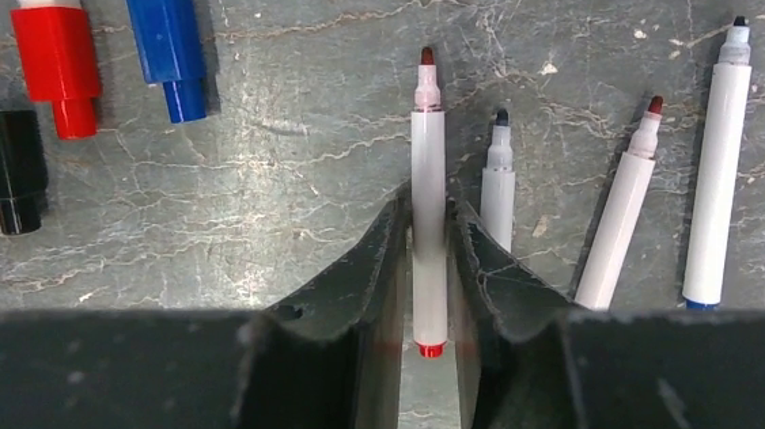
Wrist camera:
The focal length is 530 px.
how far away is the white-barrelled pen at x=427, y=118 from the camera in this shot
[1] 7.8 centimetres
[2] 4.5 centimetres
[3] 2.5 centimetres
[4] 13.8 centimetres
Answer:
4
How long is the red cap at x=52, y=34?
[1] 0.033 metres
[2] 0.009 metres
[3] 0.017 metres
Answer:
1
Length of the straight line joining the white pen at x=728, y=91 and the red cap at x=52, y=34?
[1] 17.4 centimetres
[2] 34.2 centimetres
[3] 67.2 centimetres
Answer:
1
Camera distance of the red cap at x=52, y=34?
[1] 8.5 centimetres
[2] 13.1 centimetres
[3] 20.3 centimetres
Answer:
2
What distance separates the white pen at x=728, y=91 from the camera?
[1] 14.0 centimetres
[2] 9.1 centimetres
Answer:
1
